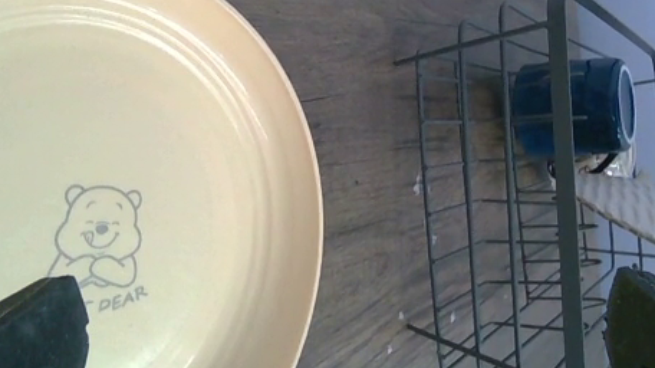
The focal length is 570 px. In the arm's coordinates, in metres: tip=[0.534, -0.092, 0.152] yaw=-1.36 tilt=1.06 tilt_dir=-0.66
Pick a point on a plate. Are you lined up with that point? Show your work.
Plate: pixel (88, 122)
Spot straight below the gripper: (2, 259)
Error right in the picture ~ 0.024 m
Error up in the picture ~ 0.045 m
Picture right, in the arm's axes = (cos(yaw), sin(yaw)) = (cos(-1.36), sin(-1.36)) = (0.209, -0.978)
Picture up, in the arm's axes = (-sin(yaw), cos(yaw)) = (0.978, 0.209)
Move = error right * picture right + error up * picture up = 0.024 * (0.209, -0.978) + 0.045 * (0.978, 0.209) = (0.049, -0.014) m
New position = tip + move = (0.534, -0.092) + (0.049, -0.014) = (0.583, -0.106) m
Distance to move = sqrt(0.049**2 + (-0.014)**2) = 0.051 m
Lined up (within 0.02 m)? 0.051 >= 0.02, so no
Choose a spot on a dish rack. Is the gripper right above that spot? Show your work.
Dish rack: pixel (490, 197)
Spot straight below the gripper: (2, 259)
Error right in the picture ~ 0.402 m
Error up in the picture ~ 0.016 m
Picture right, in the arm's axes = (cos(yaw), sin(yaw)) = (cos(-1.36), sin(-1.36)) = (0.209, -0.978)
Picture up, in the arm's axes = (-sin(yaw), cos(yaw)) = (0.978, 0.209)
Move = error right * picture right + error up * picture up = 0.402 * (0.209, -0.978) + 0.016 * (0.978, 0.209) = (0.100, -0.390) m
New position = tip + move = (0.534, -0.092) + (0.100, -0.390) = (0.634, -0.482) m
Distance to move = sqrt(0.100**2 + (-0.390)**2) = 0.403 m
Lined up (within 0.02 m)? 0.403 >= 0.02, so no
